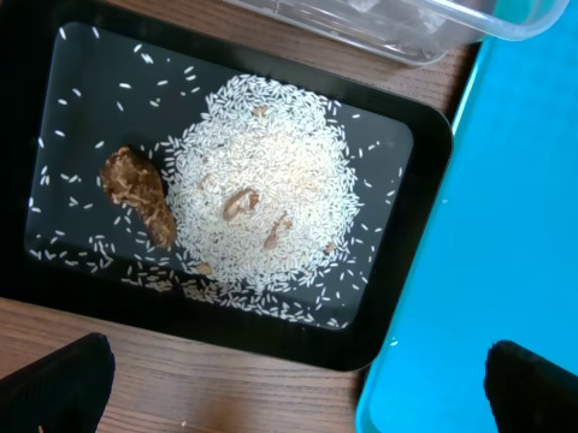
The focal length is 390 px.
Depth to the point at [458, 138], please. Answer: 27.4 cm
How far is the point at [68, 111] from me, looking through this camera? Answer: 25.9 cm
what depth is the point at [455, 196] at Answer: 28.4 cm
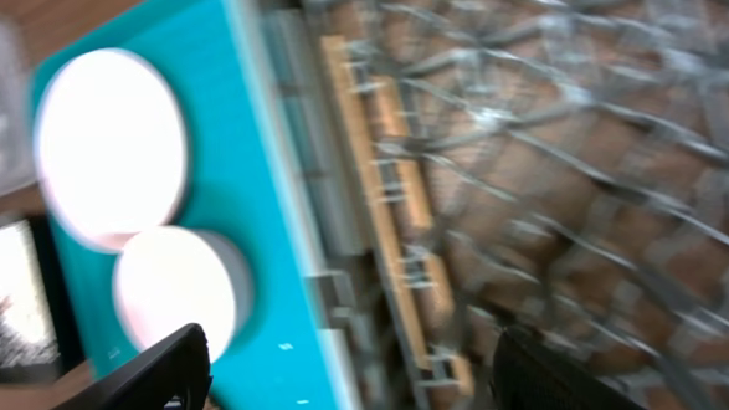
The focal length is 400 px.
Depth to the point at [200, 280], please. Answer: 34.6 cm
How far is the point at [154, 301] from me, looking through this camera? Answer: 35.4 cm
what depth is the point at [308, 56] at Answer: 25.8 cm
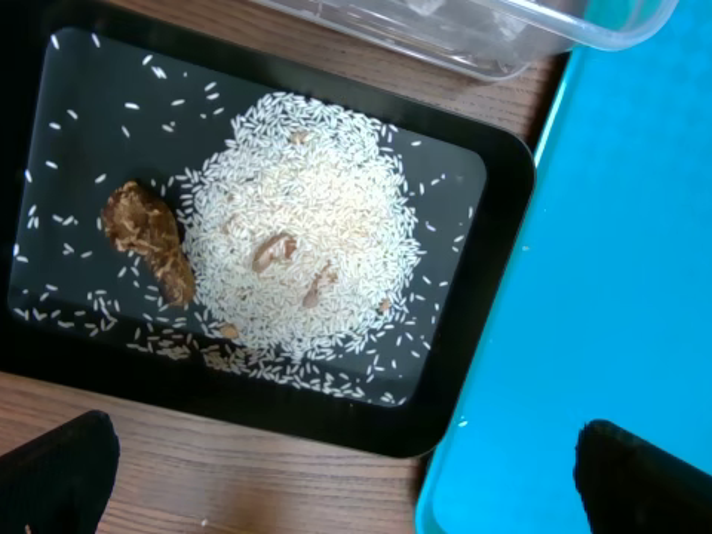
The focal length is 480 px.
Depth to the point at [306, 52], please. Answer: 25.8 cm
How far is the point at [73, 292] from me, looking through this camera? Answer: 27.1 cm
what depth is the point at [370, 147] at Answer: 26.8 cm
